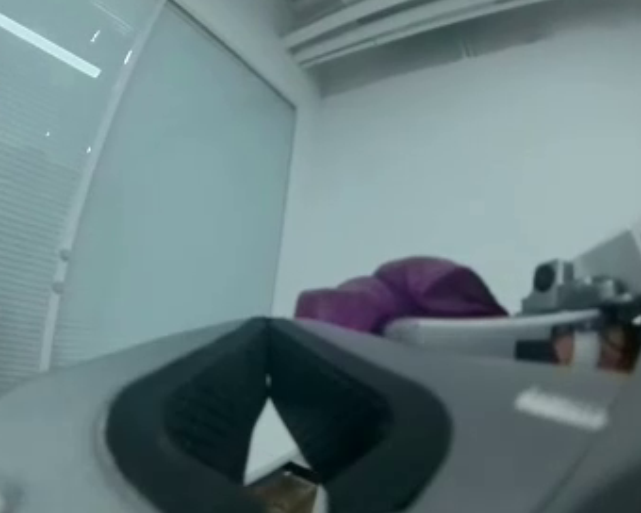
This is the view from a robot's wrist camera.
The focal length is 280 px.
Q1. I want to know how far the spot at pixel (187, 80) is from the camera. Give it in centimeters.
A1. 101.2 cm

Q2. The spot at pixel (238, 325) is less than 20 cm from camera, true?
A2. yes

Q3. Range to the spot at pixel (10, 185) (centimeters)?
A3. 51.7 cm

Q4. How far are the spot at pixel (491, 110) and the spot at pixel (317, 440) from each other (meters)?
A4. 1.846 m

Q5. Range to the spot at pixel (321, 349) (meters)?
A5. 0.094 m

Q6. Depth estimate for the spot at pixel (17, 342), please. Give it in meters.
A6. 0.601 m

